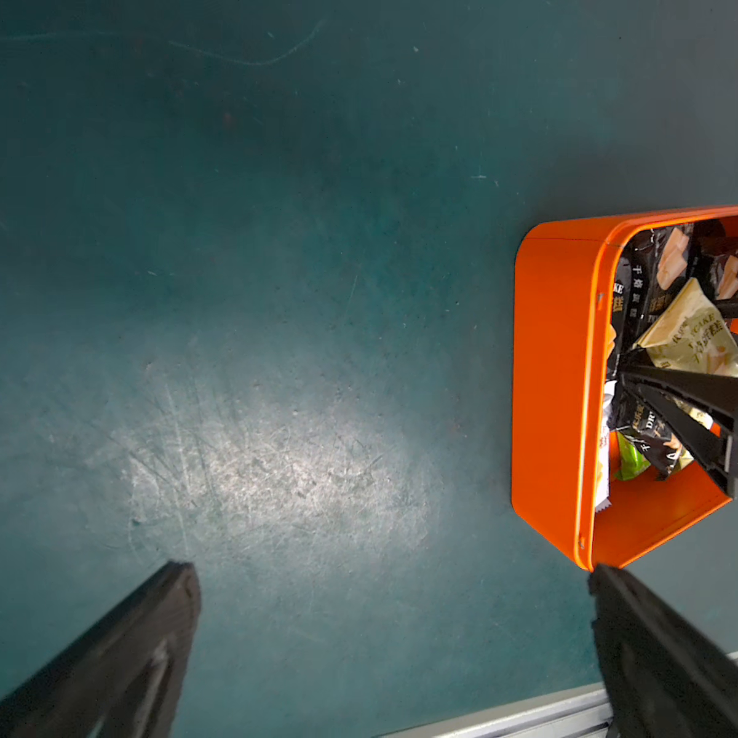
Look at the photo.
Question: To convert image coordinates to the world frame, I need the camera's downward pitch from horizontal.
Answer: 63°

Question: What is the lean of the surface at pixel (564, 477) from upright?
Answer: 2°

